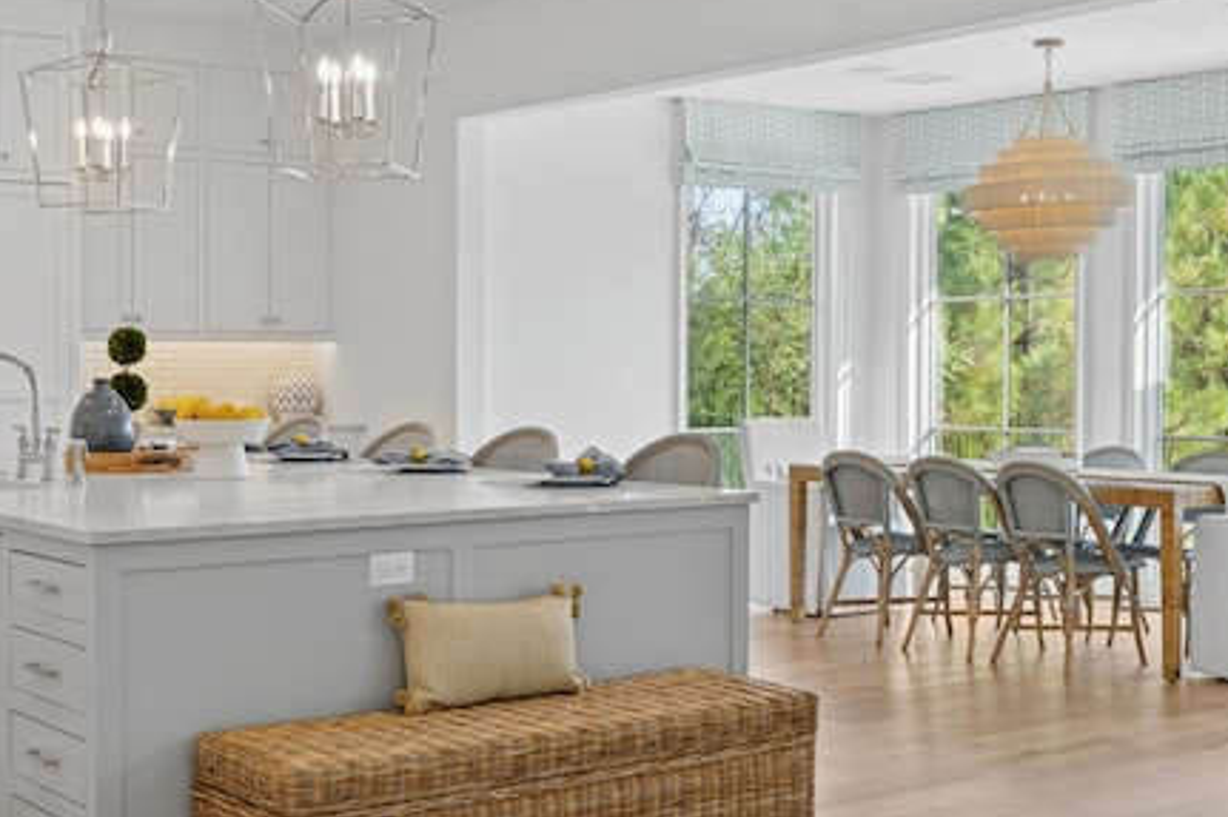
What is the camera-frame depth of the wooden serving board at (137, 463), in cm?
549.2
